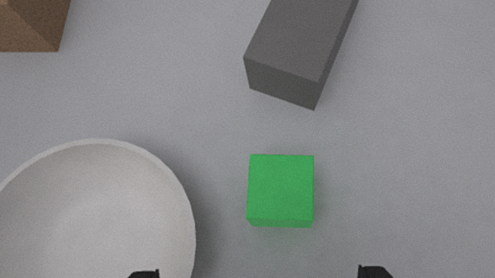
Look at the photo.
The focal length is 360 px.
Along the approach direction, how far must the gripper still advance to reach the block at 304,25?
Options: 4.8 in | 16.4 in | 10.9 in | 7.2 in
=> 4.8 in
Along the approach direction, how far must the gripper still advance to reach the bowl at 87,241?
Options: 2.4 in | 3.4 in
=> 3.4 in
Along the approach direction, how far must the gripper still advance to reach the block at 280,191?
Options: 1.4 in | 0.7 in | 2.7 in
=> 2.7 in
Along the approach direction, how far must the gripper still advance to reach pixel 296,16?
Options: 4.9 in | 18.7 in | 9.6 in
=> 4.9 in
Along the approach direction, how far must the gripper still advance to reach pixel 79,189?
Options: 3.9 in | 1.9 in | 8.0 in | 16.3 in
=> 3.9 in
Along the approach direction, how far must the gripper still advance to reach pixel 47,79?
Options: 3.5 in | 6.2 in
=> 6.2 in
